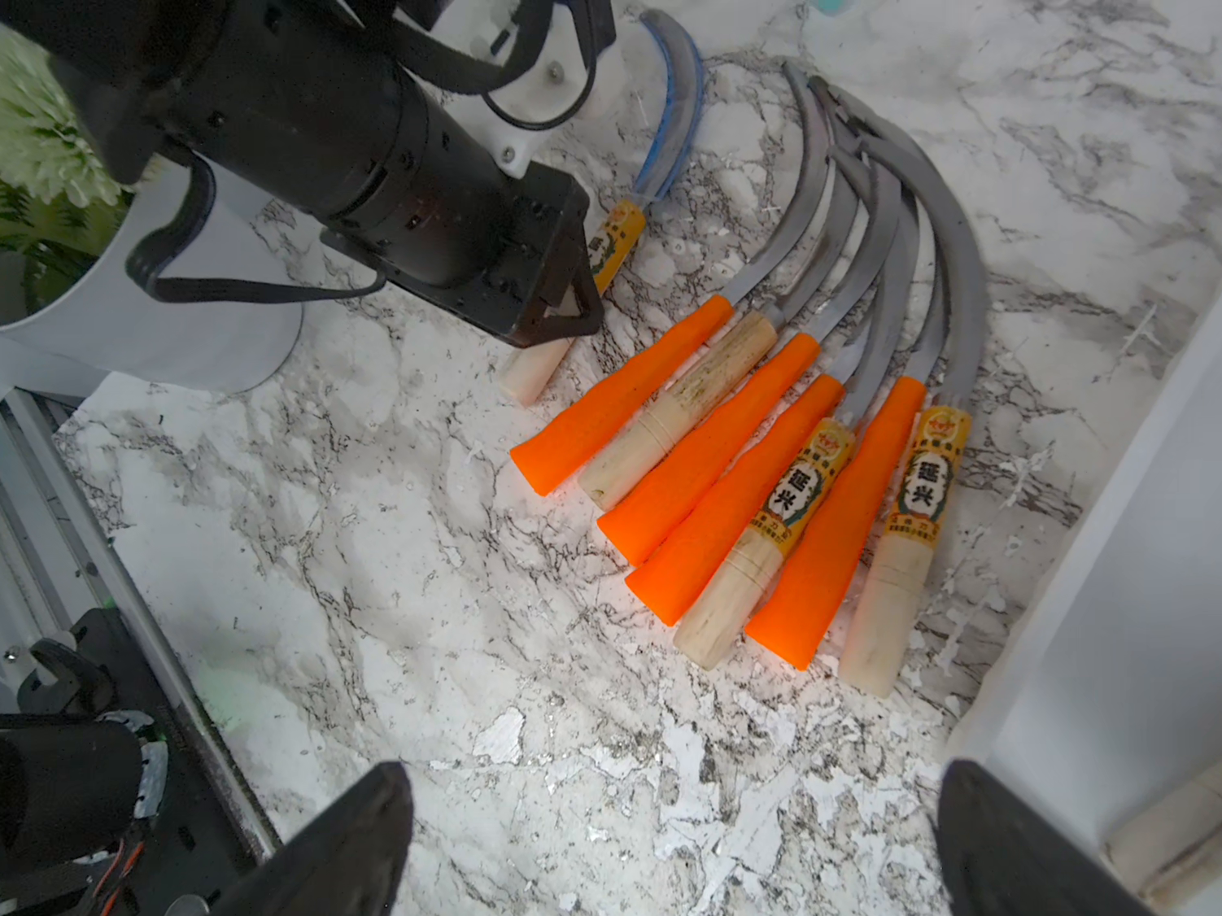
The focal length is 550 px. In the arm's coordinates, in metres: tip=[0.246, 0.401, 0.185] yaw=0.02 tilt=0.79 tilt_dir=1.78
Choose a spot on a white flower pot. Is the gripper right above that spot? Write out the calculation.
White flower pot: pixel (213, 343)
Where the gripper would land: (727, 718)
Gap right in the image ≈ -0.293 m
Gap up in the image ≈ 0.188 m
Image right, in the arm's axes = (cos(yaw), sin(yaw)) = (cos(0.02), sin(0.02)) = (1.000, 0.020)
Image up, in the arm's axes = (-sin(yaw), cos(yaw)) = (-0.020, 1.000)
Move = gap right × image right + gap up × image up = -0.293 × (1.000, 0.020) + 0.188 × (-0.020, 1.000) = (-0.297, 0.182) m
Target = tip + move = (0.246, 0.401) + (-0.297, 0.182) = (-0.051, 0.583) m
Distance to move = √((-0.297)² + 0.182²) = 0.348 m
Lined up (within 0.02 m)? 0.348 ≥ 0.02, so no
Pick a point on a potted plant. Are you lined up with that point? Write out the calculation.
Potted plant: pixel (7, 225)
Where the gripper would land: (727, 718)
Gap right in the image ≈ -0.312 m
Gap up in the image ≈ 0.195 m
Image right, in the arm's axes = (cos(yaw), sin(yaw)) = (cos(0.02), sin(0.02)) = (1.000, 0.020)
Image up, in the arm's axes = (-sin(yaw), cos(yaw)) = (-0.020, 1.000)
Move = gap right × image right + gap up × image up = -0.312 × (1.000, 0.020) + 0.195 × (-0.020, 1.000) = (-0.316, 0.189) m
Target = tip + move = (0.246, 0.401) + (-0.316, 0.189) = (-0.070, 0.590) m
Distance to move = √((-0.316)² + 0.189²) = 0.368 m
Lined up (within 0.02 m)? 0.368 ≥ 0.02, so no
